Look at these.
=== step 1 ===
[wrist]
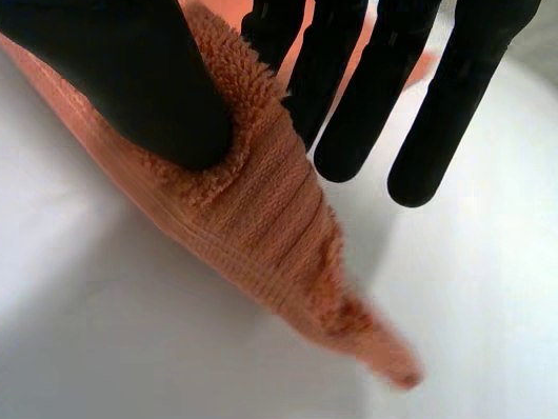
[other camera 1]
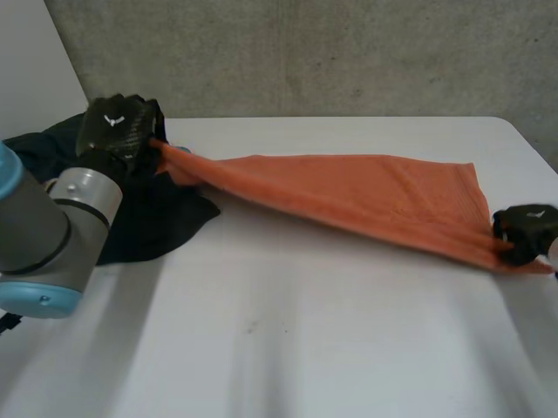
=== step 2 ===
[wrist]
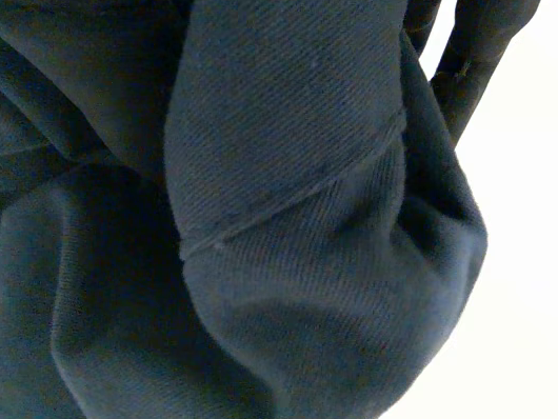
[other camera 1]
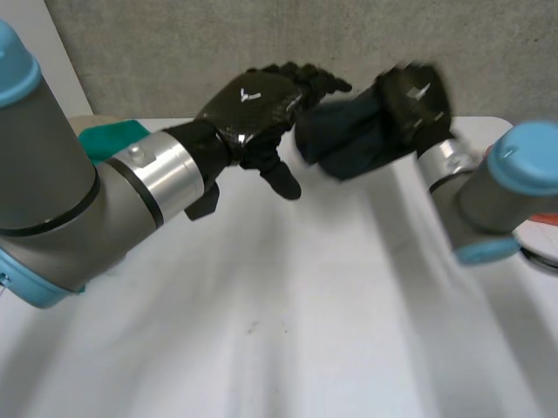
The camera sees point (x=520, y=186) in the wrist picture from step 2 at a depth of 19.6 inches.
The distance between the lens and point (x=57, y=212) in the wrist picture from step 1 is 5.1 inches.
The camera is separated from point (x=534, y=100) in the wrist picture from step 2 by 20.3 inches.
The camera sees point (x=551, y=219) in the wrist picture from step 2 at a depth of 19.0 inches.
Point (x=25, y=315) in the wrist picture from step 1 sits 4.3 inches from the camera.
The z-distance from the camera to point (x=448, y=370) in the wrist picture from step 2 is 18.7 inches.
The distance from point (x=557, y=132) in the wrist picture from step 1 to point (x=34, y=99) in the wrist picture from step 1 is 18.3 inches.
